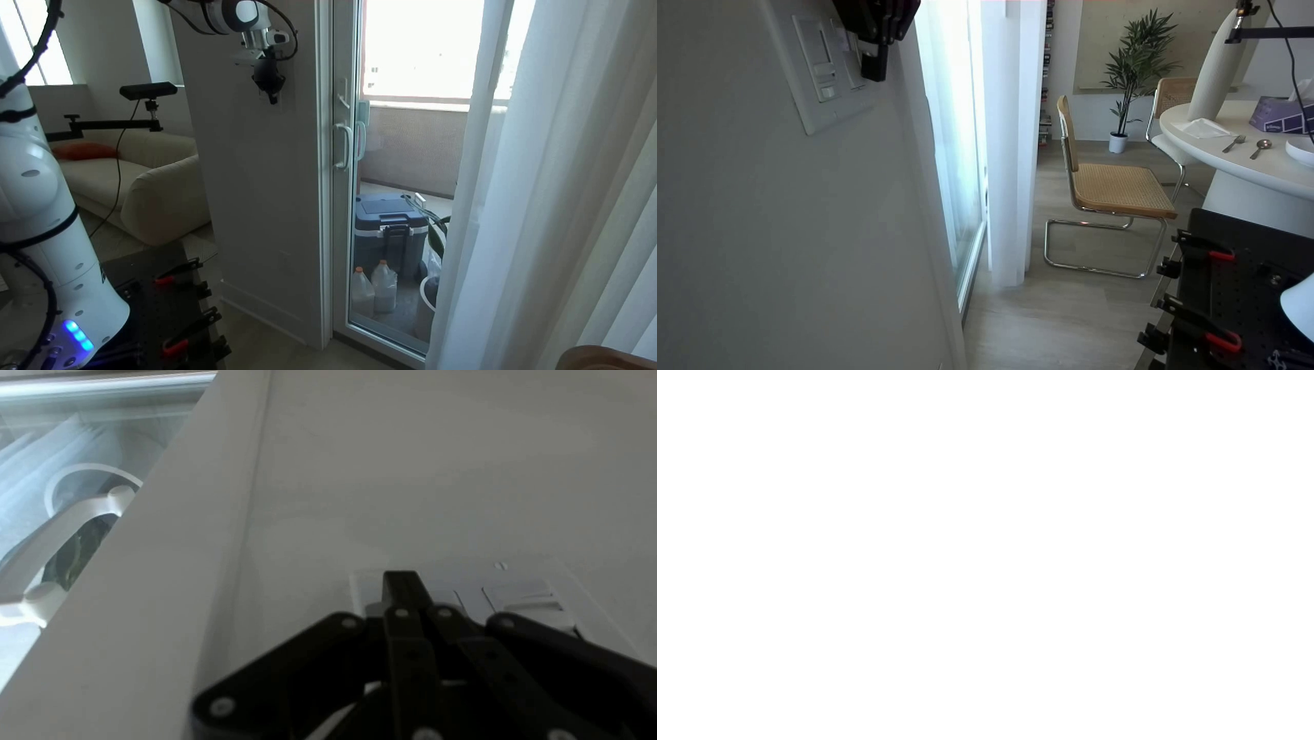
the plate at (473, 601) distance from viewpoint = 0.183 m
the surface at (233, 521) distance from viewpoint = 0.246 m
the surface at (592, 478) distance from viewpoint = 0.280 m
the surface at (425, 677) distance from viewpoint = 0.088 m
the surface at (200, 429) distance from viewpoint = 0.377 m
